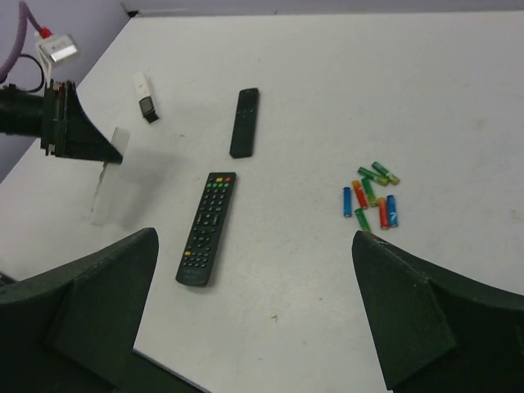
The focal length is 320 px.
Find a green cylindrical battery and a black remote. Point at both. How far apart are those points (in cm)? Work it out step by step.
Green cylindrical battery: pixel (377, 167), depth ≈ 44.7 cm
Black remote: pixel (195, 268), depth ≈ 43.3 cm
Gap in the image plane ≈ 28.5 cm
Depth gap = 44.7 - 43.3 = 1.4 cm
Total distance = sqrt(gap in the image plane^2 + depth gap^2) = sqrt(28.5^2 + 1.4^2) = 28.5 cm
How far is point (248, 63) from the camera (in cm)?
64.7
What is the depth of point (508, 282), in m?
0.346
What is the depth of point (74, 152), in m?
0.428
